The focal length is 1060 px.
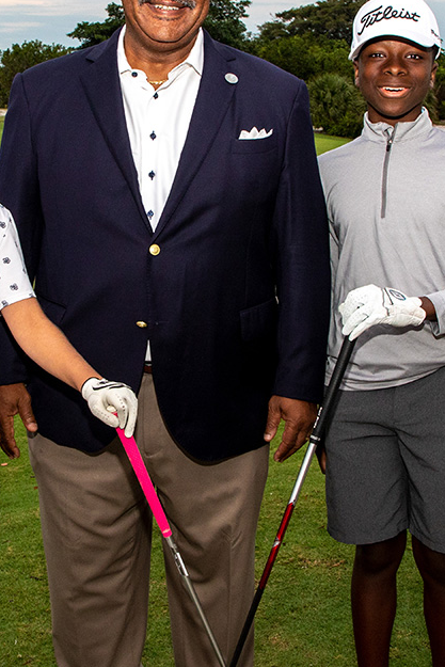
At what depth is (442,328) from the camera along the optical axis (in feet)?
9.29

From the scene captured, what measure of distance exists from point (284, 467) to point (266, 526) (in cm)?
120

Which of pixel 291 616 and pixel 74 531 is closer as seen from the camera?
pixel 74 531

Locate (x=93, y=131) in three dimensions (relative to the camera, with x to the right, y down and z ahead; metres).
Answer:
(-0.36, -0.56, 2.93)

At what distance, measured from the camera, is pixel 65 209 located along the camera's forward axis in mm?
2936

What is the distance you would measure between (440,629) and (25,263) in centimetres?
159

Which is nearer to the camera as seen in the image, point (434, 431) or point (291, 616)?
point (434, 431)

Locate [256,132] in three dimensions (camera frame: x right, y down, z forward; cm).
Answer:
(9, -56, 294)

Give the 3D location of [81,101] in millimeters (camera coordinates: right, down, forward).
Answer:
(-399, -657, 2967)

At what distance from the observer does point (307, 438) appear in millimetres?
3156

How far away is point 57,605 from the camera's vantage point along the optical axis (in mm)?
3221

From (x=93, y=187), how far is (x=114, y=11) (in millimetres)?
58405

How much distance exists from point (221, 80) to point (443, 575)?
1.54m

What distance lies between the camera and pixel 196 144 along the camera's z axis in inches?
114

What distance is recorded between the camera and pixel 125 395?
8.57 ft

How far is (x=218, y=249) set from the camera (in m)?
2.92

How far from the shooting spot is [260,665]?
3.67 m

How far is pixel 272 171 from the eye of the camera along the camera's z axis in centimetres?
295

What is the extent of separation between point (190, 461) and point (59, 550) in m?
0.49

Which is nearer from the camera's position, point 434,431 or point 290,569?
point 434,431

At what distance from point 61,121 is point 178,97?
0.34 meters
